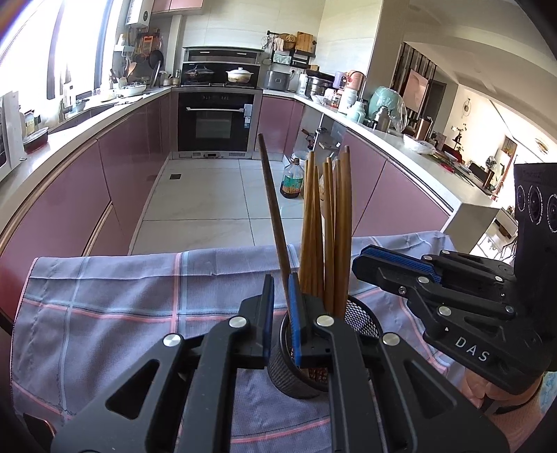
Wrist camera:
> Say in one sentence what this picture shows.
It shows a black gripper in front of a mesh cup of long sticks on a cloth-covered table, with a kitchen in the background.
> Depth comparison between point x=166, y=233 and point x=141, y=98: which is farther?
point x=166, y=233
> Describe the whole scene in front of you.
A table with a plaid cloth stands in the foreground, and a black mesh cup on it holds several long brown and dark sticks. My black gripper fingers reach in from the bottom, and a hand is holding another black device on the right. Behind the table is a kitchen with purple cabinets, light counters, a built-in oven and a tiled floor.
> the depth at point x=175, y=152, in inches? Number only.
79.1
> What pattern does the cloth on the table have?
It has a plaid pattern of blue-grey with darker and reddish stripes.
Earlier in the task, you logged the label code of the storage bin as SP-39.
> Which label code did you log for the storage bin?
SP-39
> how far is point x=248, y=130 from the checked cloth located at x=121, y=299 in real life
Report lengths in inches. Number only.
85.6
> From this vantage point, how far off is the checked cloth located at x=121, y=299, in inches? Number only.
8.1
